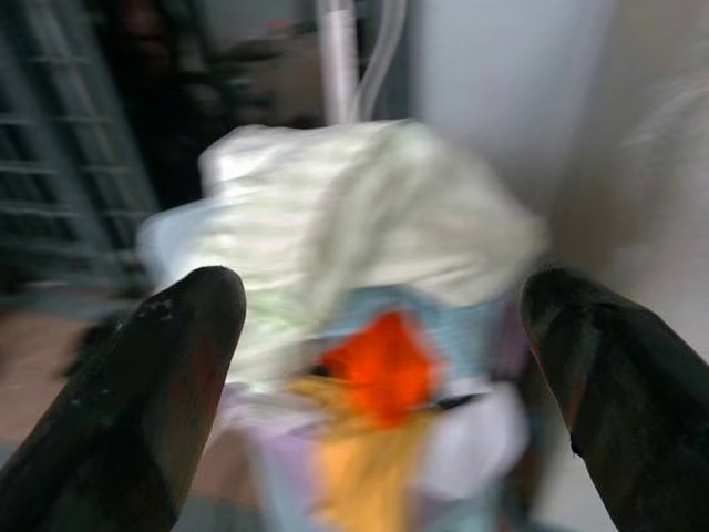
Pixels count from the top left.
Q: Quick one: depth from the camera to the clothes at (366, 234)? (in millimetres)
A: Roughly 336 millimetres from the viewpoint.
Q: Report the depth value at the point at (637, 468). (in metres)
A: 0.07 metres.
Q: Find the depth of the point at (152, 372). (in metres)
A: About 0.06 metres from the camera.
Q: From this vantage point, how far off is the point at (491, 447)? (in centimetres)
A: 38 centimetres from the camera.
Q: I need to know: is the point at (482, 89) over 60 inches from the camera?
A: no
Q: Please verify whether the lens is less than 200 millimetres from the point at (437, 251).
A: no
